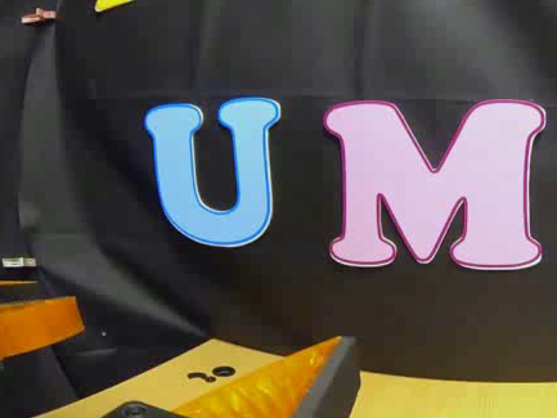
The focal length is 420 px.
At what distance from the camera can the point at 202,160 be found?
0.809 metres

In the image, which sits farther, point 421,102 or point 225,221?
point 225,221

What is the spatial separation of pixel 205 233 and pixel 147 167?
0.663 ft

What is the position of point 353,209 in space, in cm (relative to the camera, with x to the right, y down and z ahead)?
(12.5, 0.0, 68.5)

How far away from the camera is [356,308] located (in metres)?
0.753

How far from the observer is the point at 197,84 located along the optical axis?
775 mm

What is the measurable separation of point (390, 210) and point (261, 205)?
241 millimetres

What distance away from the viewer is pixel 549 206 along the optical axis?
53.1cm

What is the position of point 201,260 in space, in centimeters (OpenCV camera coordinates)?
(-17.7, 12.6, 90.2)

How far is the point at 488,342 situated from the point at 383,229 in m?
0.307

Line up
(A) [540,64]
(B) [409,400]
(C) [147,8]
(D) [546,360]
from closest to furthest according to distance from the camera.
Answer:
(A) [540,64] → (D) [546,360] → (B) [409,400] → (C) [147,8]

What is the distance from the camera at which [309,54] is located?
2.223ft

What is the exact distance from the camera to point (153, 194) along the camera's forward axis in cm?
88.7

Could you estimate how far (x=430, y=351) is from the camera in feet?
2.343

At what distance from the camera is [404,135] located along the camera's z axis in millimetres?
619

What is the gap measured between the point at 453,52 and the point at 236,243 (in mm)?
565

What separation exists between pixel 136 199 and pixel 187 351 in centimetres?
46.3

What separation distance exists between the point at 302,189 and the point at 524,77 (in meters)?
0.429

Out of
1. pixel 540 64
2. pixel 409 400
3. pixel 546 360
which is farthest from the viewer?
pixel 409 400

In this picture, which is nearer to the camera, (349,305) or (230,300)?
(349,305)

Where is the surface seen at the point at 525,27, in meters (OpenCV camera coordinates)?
(0.365, -0.327, 0.502)

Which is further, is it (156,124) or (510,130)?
(156,124)

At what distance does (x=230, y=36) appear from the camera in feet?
2.451
